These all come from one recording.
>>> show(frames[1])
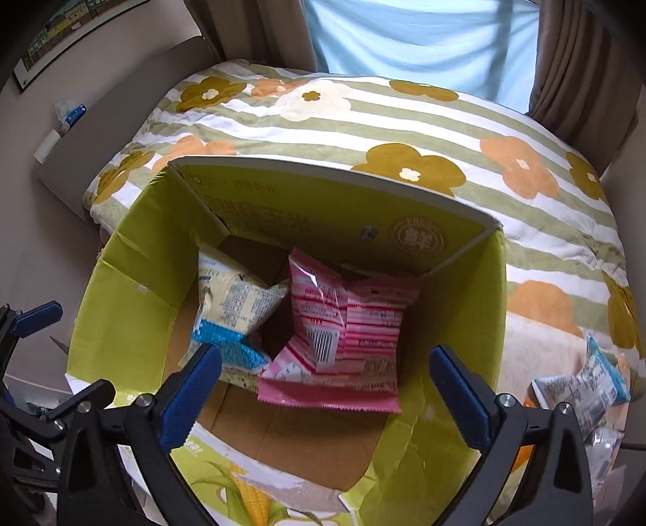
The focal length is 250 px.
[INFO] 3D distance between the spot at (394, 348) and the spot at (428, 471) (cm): 9.2
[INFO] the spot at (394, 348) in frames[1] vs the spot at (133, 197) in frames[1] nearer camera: spot at (394, 348) in frames[1]
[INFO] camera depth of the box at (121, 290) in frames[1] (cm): 18.9
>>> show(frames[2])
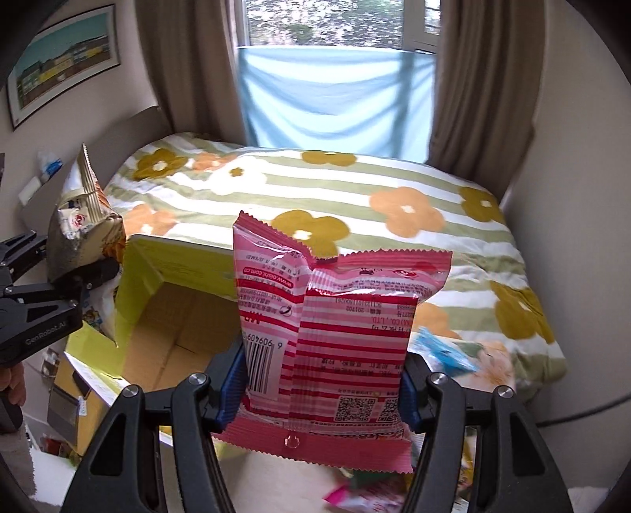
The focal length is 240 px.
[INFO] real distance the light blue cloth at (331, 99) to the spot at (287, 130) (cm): 34.0
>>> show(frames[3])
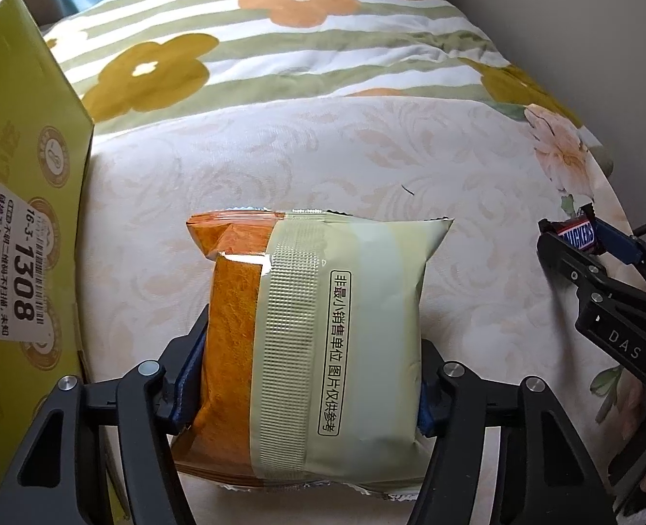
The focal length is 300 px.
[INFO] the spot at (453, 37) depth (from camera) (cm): 49.7
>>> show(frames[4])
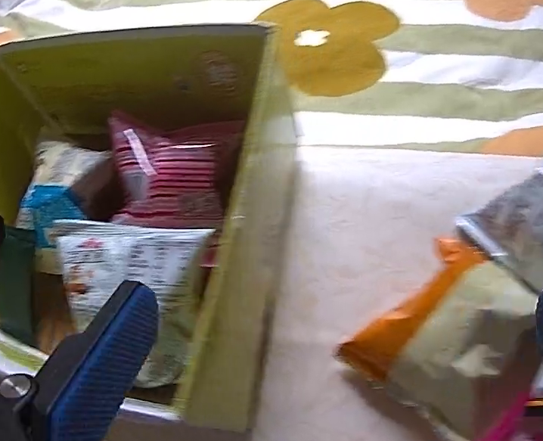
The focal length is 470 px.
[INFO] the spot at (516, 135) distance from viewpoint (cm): 51.9
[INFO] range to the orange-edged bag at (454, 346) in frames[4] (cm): 24.1
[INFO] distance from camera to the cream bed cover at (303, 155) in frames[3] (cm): 15.6
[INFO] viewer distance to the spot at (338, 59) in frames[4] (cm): 68.4
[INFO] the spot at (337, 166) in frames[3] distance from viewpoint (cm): 15.6
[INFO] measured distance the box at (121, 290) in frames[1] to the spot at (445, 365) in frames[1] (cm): 27.4
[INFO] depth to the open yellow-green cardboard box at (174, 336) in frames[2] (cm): 35.8
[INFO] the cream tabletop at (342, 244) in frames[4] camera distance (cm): 34.2
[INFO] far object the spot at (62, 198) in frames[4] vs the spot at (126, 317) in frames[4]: spot at (62, 198) in frames[4]
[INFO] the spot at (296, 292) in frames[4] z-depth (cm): 33.2
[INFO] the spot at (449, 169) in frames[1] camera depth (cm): 52.6
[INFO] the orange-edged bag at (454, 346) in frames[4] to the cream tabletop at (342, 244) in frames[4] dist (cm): 12.4
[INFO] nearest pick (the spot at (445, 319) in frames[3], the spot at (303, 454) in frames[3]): spot at (303, 454) in frames[3]
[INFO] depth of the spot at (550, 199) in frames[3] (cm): 17.1
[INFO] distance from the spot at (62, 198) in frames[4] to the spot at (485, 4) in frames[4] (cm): 72.9
